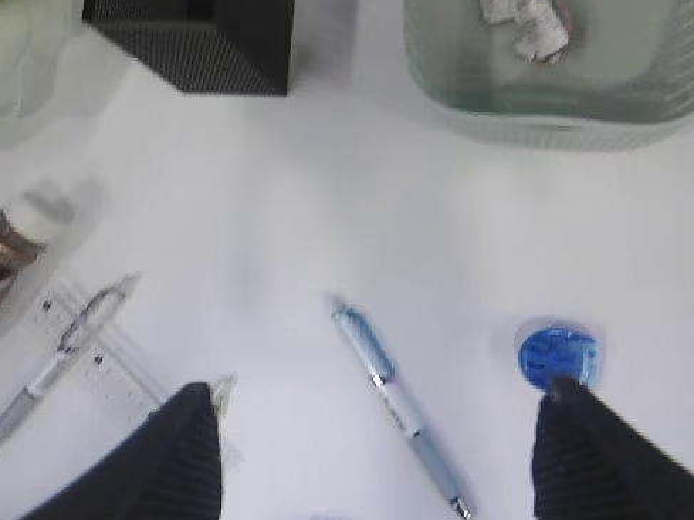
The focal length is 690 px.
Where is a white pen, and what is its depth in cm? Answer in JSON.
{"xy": [352, 323], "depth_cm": 40.5}
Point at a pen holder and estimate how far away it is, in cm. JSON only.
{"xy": [210, 27], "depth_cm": 33.9}
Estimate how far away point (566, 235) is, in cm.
39.6
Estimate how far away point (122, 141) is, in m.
0.46
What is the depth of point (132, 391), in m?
0.43
